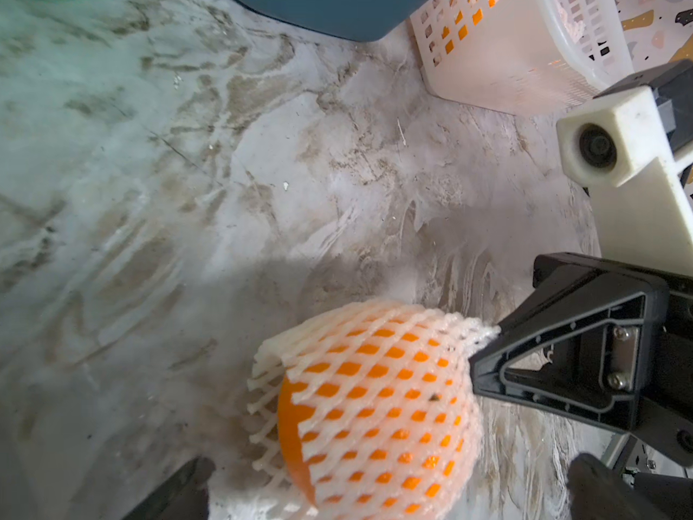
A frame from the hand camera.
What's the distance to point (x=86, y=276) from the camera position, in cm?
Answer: 12.8 centimetres
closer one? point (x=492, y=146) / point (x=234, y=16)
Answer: point (x=234, y=16)
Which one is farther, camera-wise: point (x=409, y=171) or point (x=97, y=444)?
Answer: point (x=409, y=171)
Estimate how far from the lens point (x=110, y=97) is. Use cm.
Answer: 14.5 centimetres
